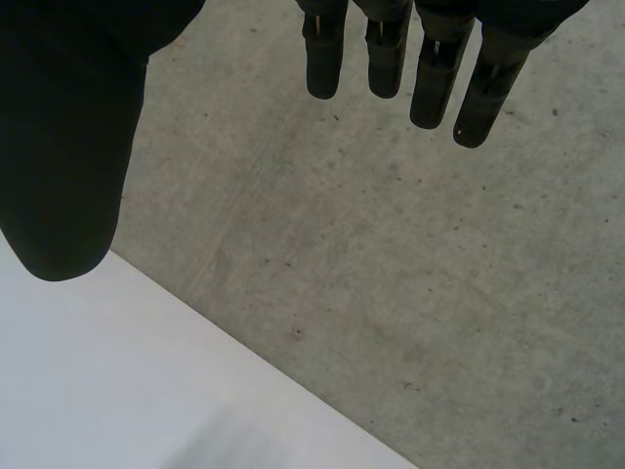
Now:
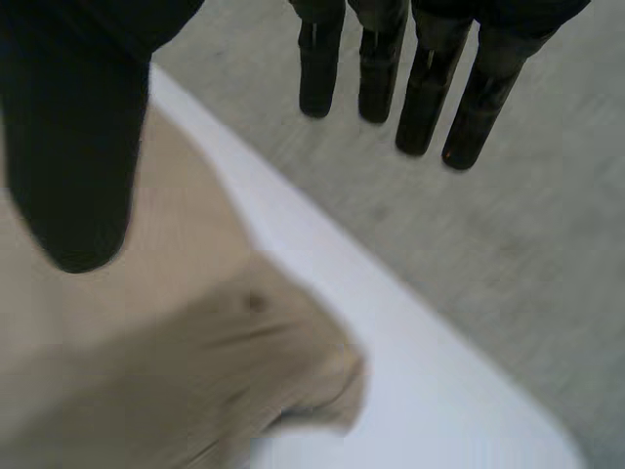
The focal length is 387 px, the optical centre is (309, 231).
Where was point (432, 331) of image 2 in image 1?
[360, 448]
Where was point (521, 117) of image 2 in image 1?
[401, 239]
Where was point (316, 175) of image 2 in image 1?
[230, 305]
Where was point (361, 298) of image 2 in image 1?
[286, 434]
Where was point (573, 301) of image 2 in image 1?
[476, 393]
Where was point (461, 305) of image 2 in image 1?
[383, 412]
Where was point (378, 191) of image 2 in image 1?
[290, 314]
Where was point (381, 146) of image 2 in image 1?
[287, 272]
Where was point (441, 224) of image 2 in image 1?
[352, 338]
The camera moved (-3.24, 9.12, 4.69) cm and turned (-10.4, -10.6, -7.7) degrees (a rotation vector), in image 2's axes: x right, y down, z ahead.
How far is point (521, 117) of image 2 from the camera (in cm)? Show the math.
Same point in image 1: (401, 239)
Lens distortion: small
Without the rotation = (401, 239) rotated by (10.4, 10.6, 7.7) degrees = (485, 185)
Parallax in y = 185 - 117 = 68 px
Pixels from centre = 185 - 231 = -46 px
Depth = (focal length * move down - pixels from centre * move ahead) / parallax = (387 * 9.12 - (-46) * 4.69) / 68 = (3529.44 - (-215.74)) / 68 = 3745.18 / 68 = 55.1 cm
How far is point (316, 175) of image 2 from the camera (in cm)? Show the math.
Same point in image 1: (230, 305)
Lens distortion: small
Without the rotation = (230, 305) rotated by (10.4, 10.6, 7.7) degrees = (299, 227)
Parallax in y = 227 - 175 = 52 px
Pixels from centre = 227 - 231 = -4 px
Depth = (focal length * move down - pixels from centre * move ahead) / parallax = (387 * 9.12 - (-4) * 4.69) / 52 = (3529.44 - (-18.76)) / 52 = 3548.2 / 52 = 68.2 cm
